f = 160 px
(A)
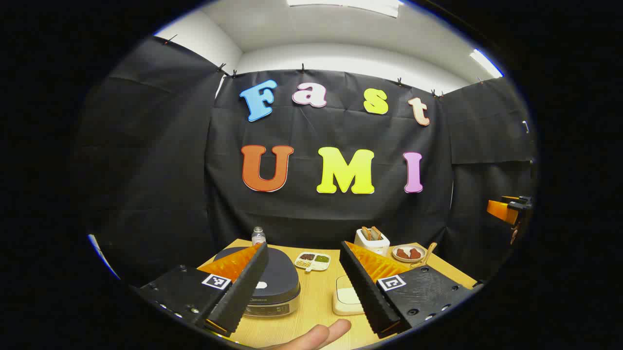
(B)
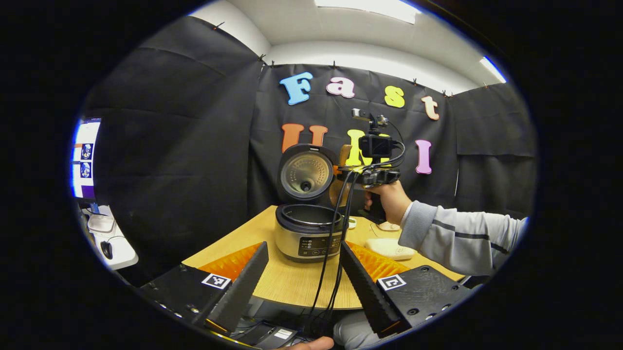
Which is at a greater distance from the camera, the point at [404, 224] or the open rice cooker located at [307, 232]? The open rice cooker located at [307, 232], by depth.
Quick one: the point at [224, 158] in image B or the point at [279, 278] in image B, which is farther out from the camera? The point at [224, 158] in image B, by depth.
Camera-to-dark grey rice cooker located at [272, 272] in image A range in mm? I'd say 340 millimetres.
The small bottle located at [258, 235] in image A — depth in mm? 602 millimetres or so.
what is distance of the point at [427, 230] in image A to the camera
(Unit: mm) It's about 753 millimetres away.
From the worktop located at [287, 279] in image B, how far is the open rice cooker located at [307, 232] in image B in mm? Roughly 166 millimetres in a straight line.
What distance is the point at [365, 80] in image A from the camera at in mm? 850 millimetres.
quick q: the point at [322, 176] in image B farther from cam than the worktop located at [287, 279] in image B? Yep
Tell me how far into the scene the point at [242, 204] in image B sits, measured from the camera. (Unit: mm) Depth: 1042 millimetres.
